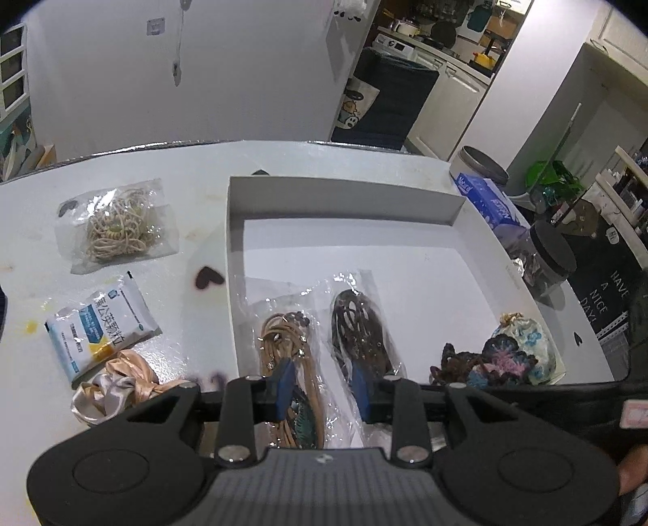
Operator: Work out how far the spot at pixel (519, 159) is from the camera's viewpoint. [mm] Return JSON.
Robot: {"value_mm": 1306}
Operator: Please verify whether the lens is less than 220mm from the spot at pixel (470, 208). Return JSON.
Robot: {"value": false}
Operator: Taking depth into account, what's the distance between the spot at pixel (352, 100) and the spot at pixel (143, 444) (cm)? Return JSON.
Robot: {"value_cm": 124.1}
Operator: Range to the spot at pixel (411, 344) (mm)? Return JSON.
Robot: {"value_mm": 273}
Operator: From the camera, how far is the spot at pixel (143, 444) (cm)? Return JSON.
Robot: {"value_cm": 5.7}
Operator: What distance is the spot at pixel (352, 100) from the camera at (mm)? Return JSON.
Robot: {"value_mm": 995}
